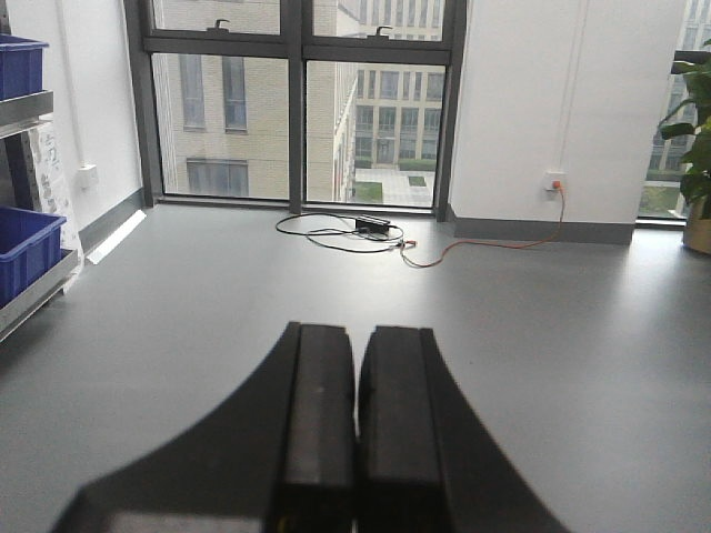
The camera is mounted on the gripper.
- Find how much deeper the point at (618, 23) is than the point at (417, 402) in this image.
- 2.47m
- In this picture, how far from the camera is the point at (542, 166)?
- 2.84m
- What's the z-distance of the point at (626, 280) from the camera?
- 2.50m
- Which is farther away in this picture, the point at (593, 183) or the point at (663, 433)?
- the point at (593, 183)
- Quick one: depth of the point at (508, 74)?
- 2.67m
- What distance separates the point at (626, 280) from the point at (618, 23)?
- 1.19m
